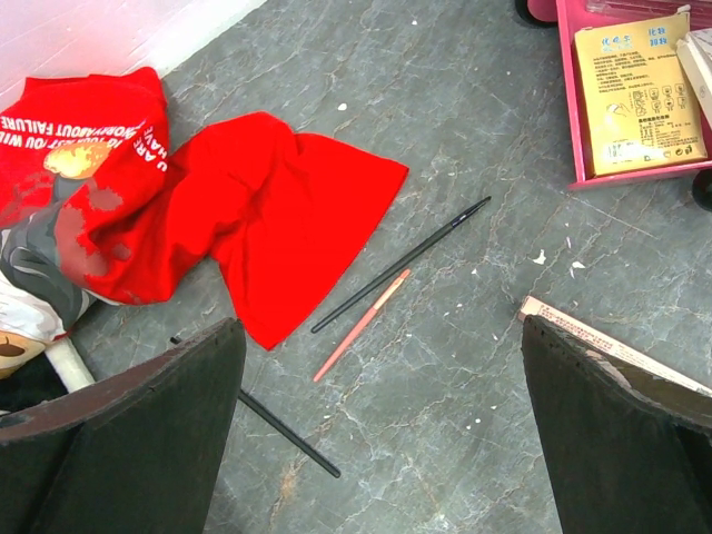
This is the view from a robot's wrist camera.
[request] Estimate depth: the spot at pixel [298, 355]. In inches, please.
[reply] From the viewpoint of this photo, the spot at pixel [298, 355] is 13.8 in away.
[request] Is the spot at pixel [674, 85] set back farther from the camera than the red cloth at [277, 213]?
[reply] No
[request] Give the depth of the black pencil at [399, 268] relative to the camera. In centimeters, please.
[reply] In camera coordinates, the black pencil at [399, 268] has a depth of 34.9 cm.
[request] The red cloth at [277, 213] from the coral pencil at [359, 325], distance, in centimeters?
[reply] A straight line from the red cloth at [277, 213] to the coral pencil at [359, 325] would be 11.3 cm long.
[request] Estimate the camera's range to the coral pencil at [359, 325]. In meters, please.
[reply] The estimated depth of the coral pencil at [359, 325] from the camera is 0.343 m.
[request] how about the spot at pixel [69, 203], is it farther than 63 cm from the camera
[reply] No
